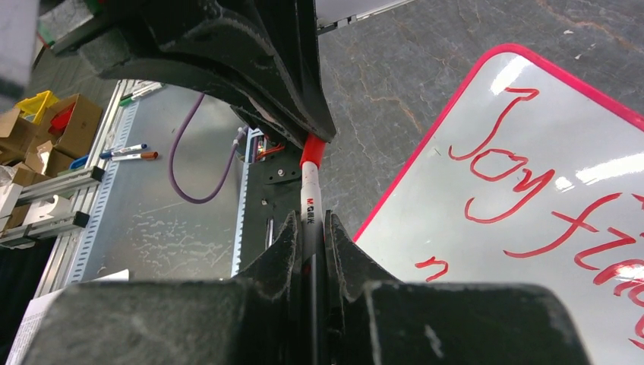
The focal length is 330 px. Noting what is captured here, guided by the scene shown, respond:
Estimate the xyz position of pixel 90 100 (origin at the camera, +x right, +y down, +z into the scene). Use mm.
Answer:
(-1695, -612, 2404)

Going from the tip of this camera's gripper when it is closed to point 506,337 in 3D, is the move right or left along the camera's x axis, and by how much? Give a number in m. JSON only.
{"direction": "right", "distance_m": 0.020}

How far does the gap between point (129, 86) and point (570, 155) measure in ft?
3.169

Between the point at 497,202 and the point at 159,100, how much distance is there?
767mm

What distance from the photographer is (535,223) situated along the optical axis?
227 mm

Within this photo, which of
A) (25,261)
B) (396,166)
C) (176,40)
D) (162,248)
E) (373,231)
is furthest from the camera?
(25,261)

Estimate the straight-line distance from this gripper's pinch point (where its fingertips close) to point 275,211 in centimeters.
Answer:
35.8

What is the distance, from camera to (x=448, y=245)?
28.5 cm

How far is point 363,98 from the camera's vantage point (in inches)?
21.15

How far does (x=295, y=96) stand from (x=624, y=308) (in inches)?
8.75

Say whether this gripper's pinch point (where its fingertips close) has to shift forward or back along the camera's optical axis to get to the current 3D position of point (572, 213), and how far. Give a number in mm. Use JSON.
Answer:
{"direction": "forward", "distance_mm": 59}

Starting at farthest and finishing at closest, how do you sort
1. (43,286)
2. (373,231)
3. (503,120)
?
(43,286) > (373,231) > (503,120)

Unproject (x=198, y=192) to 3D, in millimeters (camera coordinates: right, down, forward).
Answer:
(-219, 16, 589)

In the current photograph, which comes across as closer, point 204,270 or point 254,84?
point 254,84

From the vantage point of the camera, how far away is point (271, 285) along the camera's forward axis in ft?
0.231

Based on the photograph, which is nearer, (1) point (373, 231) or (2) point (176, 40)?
(2) point (176, 40)

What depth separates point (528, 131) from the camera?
0.229 m

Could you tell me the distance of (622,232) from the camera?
19.0 cm

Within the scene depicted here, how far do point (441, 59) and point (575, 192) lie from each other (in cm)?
36.4

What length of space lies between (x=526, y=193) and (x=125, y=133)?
0.819m

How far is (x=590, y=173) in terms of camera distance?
0.659ft

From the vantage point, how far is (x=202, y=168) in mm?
615

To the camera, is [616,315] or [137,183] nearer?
[616,315]

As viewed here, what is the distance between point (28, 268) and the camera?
75.8 cm

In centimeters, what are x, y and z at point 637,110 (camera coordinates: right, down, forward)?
(36.1, -8.3, 37.1)

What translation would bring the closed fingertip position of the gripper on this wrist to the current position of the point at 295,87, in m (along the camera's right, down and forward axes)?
(-0.010, -0.062, 0.004)

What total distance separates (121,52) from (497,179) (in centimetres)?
24.9
